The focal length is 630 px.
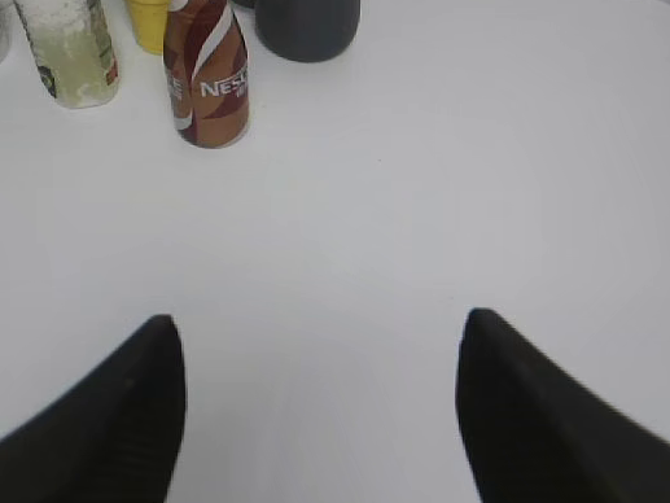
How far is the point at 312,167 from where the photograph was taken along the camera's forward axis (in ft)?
1.521

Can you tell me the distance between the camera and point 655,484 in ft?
0.224

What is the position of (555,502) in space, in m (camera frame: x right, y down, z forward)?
(0.027, 0.031, 0.080)

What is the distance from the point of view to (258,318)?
0.390 m

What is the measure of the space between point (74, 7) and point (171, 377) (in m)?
0.386

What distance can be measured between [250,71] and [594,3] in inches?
13.59

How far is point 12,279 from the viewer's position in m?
0.394

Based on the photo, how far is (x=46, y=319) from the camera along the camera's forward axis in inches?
14.97

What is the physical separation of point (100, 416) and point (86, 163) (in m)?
0.404

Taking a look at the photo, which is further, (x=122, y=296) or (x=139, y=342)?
(x=122, y=296)

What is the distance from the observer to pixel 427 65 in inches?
21.31

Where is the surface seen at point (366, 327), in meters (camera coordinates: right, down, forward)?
(0.019, 0.046, 0.391)

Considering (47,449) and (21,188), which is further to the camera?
(21,188)

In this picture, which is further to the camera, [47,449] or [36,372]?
[36,372]

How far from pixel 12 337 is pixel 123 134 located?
171mm

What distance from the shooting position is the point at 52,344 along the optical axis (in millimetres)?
371

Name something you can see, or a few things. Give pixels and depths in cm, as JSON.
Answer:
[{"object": "coffee", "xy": [206, 51], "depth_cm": 40.2}]

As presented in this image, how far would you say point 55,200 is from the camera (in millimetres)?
431
